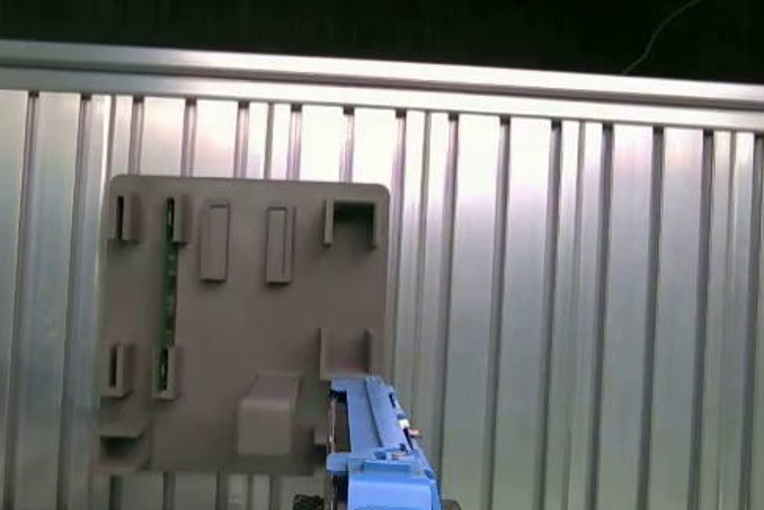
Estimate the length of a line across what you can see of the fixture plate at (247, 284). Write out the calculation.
Actual size ≈ 21.4 cm
Edge pixels: (236, 471), (247, 179)
Size in the image = √((247 − 236)² + (471 − 179)²) = 292 px
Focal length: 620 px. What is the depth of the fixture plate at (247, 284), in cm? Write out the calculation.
Distance = focal length × actual size ÷ size in the image = 620 × 21.4 ÷ 292 = 45.4 cm
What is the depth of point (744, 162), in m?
0.476
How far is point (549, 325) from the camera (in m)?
0.471
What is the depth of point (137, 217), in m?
0.446
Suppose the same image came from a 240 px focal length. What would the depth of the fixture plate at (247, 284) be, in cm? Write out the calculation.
Distance = focal length × actual size ÷ size in the image = 240 × 21.4 ÷ 292 = 17.6 cm
